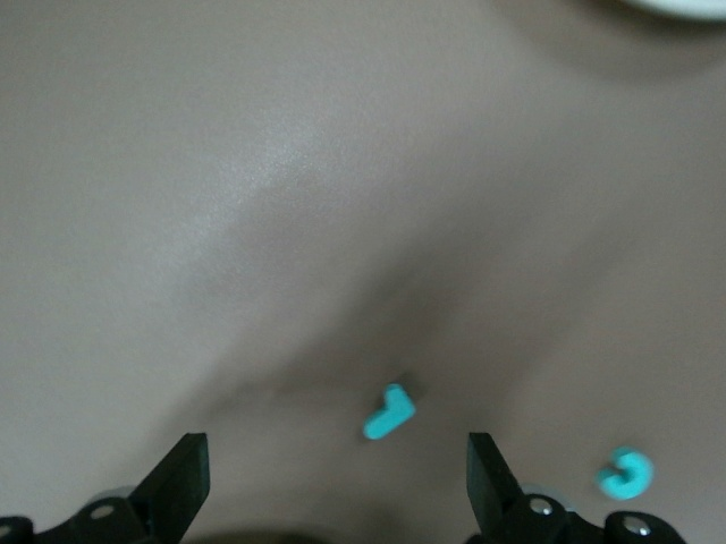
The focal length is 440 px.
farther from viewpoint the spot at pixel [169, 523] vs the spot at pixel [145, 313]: spot at pixel [145, 313]
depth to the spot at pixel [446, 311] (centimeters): 21.2
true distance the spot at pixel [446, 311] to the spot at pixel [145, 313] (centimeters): 13.8
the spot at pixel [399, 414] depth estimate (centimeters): 20.7
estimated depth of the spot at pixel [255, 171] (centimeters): 19.5
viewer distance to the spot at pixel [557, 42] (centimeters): 20.4
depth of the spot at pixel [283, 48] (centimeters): 19.0
